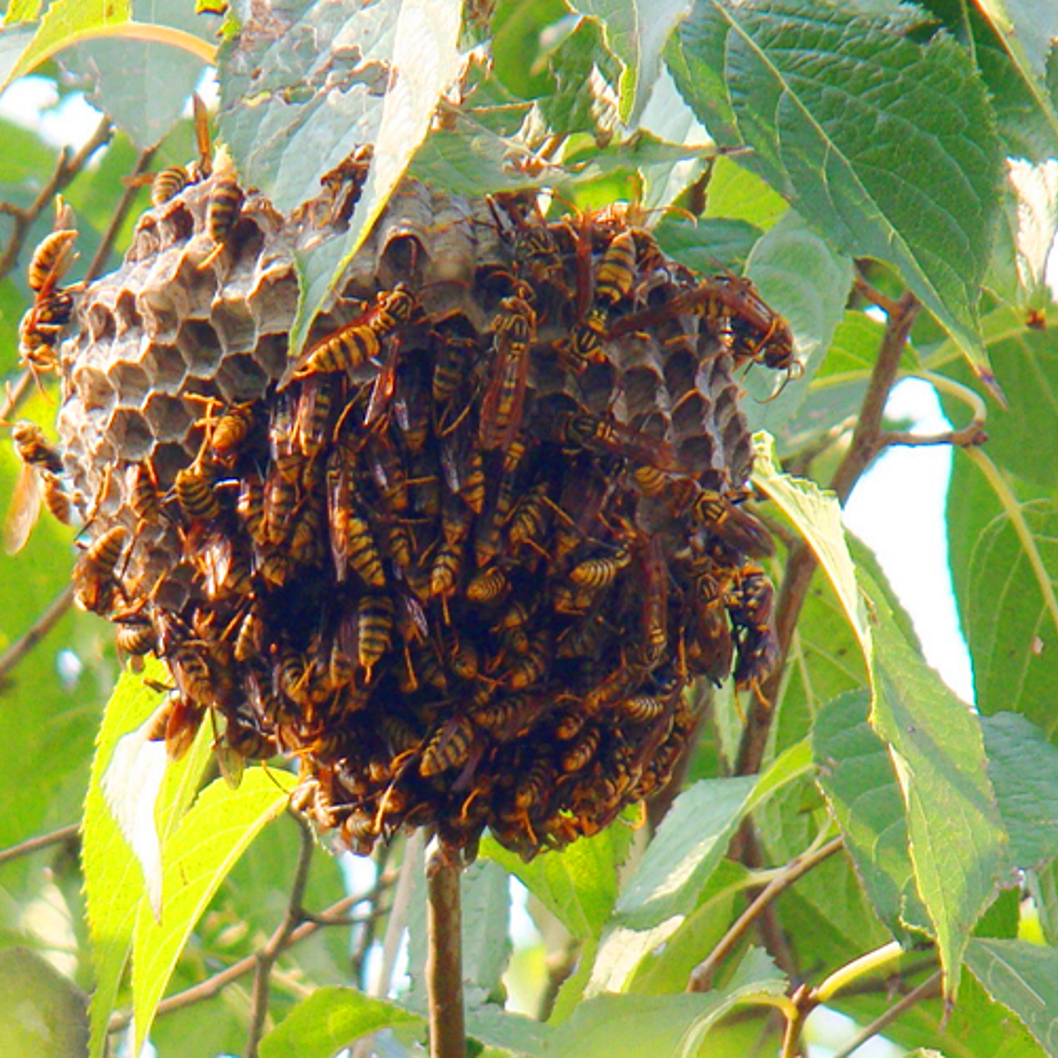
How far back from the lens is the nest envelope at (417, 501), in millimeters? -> About 329 mm
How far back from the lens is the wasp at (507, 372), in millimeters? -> About 328 mm
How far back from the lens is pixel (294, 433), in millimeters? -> About 329 mm
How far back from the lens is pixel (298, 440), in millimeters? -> About 327 mm
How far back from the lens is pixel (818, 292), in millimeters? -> About 413 mm
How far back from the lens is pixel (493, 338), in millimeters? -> About 333 mm
